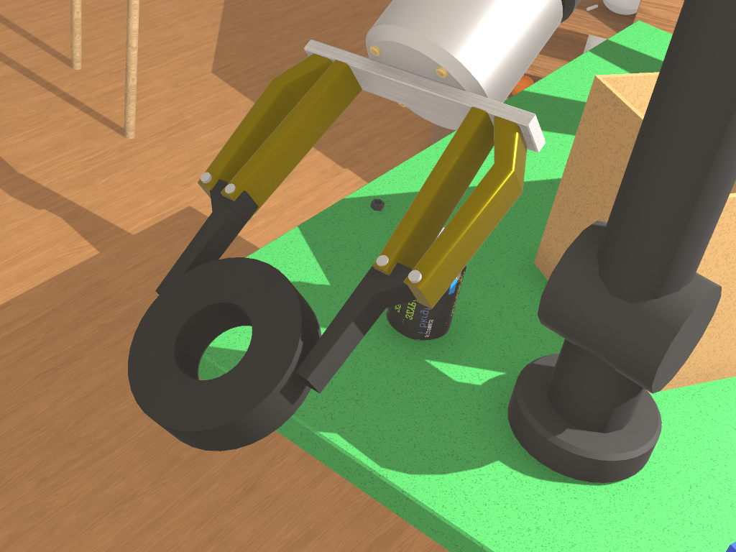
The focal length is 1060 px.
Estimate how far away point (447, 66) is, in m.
0.40
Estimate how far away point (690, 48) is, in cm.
67.5
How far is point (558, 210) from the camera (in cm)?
105.9
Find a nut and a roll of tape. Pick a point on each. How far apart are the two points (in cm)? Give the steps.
Nut: pixel (377, 205), depth: about 113.7 cm
Roll of tape: pixel (187, 334), depth: about 40.2 cm
Offset across the image: about 12.6 cm
Depth offset = 113.7 - 40.2 = 73.5 cm
Distance = sqrt(offset across the image^2 + depth offset^2) = sqrt(12.6^2 + 73.5^2) = 74.6 cm
